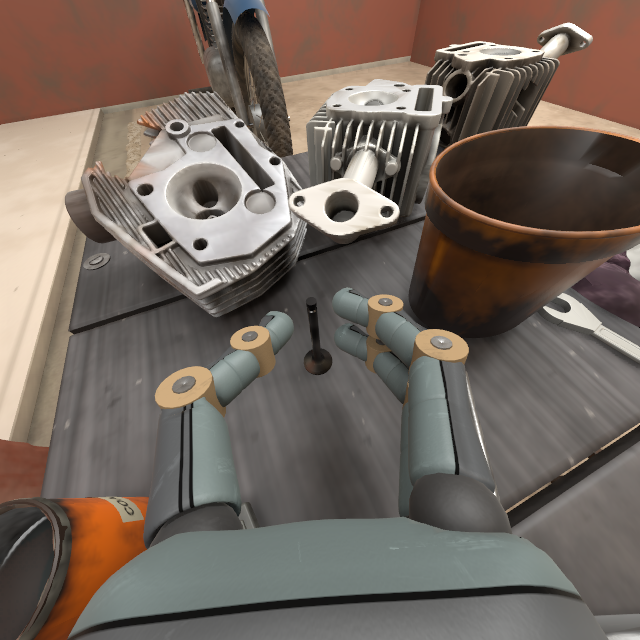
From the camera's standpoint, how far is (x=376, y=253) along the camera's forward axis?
0.762ft

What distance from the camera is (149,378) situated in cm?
17.0

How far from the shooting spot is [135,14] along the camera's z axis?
5.597 feet

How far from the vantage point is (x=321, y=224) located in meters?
0.135

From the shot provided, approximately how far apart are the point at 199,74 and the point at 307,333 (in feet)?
9.567

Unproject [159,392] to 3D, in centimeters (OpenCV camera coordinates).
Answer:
(-4.9, 2.2, 7.6)

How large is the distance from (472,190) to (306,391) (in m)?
0.178

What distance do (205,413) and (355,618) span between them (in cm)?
5.7

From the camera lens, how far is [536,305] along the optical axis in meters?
0.142

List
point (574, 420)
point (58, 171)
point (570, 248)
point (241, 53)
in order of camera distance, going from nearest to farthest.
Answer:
point (570, 248)
point (574, 420)
point (241, 53)
point (58, 171)

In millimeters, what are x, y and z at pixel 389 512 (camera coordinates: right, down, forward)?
(34, 96, 123)

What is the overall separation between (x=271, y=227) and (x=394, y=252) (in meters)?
0.122

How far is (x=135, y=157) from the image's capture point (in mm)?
1467

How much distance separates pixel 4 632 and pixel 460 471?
148 mm

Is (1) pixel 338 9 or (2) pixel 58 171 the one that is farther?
(1) pixel 338 9

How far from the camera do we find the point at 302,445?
0.142 m

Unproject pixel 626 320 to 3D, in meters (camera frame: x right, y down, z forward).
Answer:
(0.221, 0.000, 0.178)

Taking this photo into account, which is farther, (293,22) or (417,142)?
(293,22)

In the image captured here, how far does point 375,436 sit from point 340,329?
0.233ft

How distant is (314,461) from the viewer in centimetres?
13.7

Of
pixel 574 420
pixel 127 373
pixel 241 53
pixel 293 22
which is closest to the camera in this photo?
pixel 574 420

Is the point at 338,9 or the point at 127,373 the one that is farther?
the point at 338,9

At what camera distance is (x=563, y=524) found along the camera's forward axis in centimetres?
11.8
